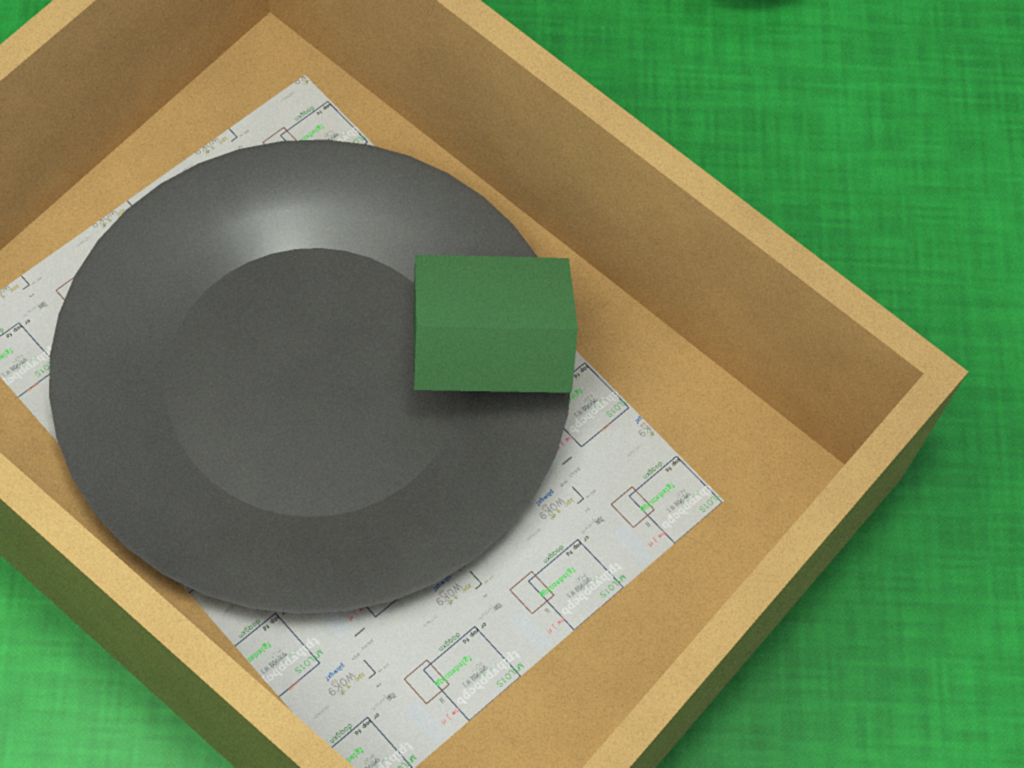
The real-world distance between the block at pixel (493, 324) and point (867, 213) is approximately 9.0 in.
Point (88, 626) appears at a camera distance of 34.7 in.
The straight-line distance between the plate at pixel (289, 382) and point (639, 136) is 7.9 in.
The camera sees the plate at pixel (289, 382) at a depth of 37.3 in.
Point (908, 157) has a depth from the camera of 40.4 in.
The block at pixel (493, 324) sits 34.9 in from the camera.
